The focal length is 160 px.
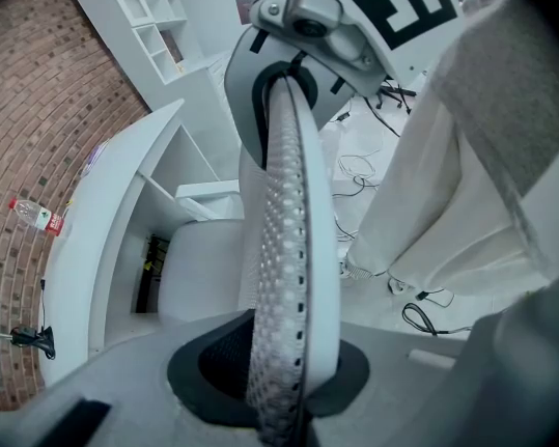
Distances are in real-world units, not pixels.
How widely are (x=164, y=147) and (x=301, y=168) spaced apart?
0.614 metres

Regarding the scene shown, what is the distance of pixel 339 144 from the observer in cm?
125.4

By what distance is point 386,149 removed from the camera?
119.0 centimetres

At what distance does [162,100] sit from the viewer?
0.838m

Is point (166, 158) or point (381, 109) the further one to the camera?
point (381, 109)

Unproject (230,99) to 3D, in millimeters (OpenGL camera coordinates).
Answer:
(-34, 93, -96)

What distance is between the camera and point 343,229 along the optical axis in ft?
3.062

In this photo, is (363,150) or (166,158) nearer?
(166,158)

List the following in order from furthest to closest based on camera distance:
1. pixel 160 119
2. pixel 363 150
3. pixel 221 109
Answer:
pixel 363 150, pixel 221 109, pixel 160 119

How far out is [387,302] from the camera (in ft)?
2.336

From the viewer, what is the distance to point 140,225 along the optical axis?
0.698 m

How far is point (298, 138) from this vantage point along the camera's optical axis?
0.282 feet

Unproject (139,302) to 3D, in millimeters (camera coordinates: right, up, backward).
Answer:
(-972, -549, -768)

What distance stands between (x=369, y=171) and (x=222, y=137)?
1.251 m

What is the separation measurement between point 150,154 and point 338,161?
47.35 inches

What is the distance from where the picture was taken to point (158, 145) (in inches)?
16.10

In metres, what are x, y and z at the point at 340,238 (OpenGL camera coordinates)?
(0.368, -0.084, -0.914)

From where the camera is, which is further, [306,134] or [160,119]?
[160,119]

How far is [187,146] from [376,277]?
3.893 ft

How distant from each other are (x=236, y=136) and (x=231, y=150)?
17.3 centimetres

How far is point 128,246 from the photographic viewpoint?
610 mm

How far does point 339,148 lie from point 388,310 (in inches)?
47.81

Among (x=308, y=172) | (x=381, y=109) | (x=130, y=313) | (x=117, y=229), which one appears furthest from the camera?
(x=381, y=109)
